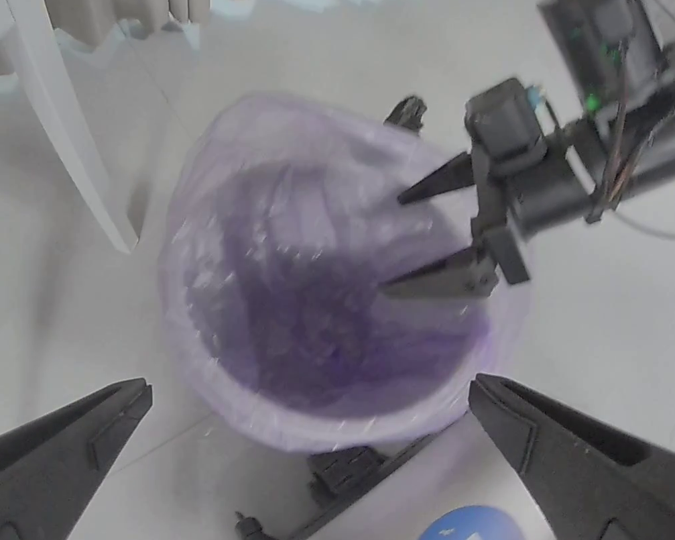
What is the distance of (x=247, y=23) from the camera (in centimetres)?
64.9

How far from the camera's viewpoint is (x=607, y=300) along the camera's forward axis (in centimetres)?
69.1

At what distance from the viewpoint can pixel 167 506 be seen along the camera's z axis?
1.138 feet

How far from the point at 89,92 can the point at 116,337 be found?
0.44 m

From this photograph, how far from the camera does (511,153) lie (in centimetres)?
18.6

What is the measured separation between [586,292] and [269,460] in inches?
27.16

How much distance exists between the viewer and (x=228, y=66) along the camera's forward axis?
0.59 m

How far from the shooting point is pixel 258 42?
2.084 feet

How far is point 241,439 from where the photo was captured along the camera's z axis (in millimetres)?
407

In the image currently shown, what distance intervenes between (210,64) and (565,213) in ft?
2.17

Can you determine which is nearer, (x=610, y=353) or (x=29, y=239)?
(x=29, y=239)

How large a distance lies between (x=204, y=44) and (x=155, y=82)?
0.15 metres

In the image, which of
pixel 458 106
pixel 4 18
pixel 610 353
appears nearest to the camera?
pixel 4 18

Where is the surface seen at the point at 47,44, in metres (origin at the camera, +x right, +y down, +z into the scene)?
(-0.181, -0.136, 0.144)

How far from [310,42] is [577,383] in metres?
0.90

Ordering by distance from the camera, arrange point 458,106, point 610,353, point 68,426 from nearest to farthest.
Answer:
point 68,426 < point 610,353 < point 458,106

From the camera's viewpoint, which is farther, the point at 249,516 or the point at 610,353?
the point at 610,353

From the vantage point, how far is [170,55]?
559 mm

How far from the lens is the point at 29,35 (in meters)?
0.13

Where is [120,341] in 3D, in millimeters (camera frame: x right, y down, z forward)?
(-271, 99, 396)

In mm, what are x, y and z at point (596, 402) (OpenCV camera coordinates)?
(504, 272, 592)

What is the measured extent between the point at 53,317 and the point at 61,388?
0.09 metres

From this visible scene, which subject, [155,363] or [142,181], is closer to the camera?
[155,363]
